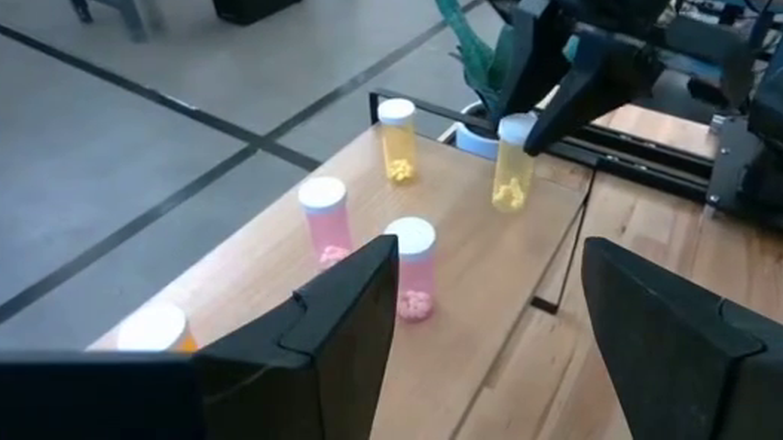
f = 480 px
Q: When pixel columns are numbered from the right, which object has the smaller column index, the pink medicine bottle at (323, 192) or the yellow medicine bottle at (514, 162)?
A: The yellow medicine bottle
Q: If the yellow medicine bottle at (514, 162) were in the middle of the frame, which direction, right or left, would the camera turn to put the pink medicine bottle at (323, 192) there instead?
A: Left
